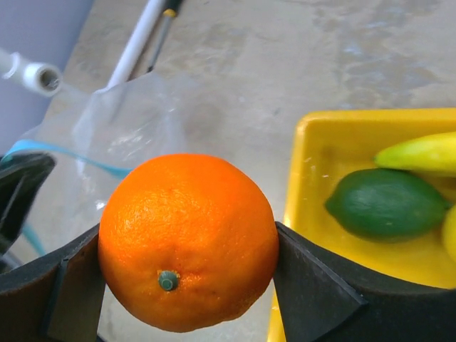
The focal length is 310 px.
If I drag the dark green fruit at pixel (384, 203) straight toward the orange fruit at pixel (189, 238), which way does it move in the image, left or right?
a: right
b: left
b: left
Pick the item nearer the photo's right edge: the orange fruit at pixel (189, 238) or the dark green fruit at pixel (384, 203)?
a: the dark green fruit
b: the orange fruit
a: the dark green fruit
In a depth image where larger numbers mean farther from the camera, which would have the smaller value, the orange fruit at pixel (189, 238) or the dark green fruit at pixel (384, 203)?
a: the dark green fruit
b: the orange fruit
b: the orange fruit
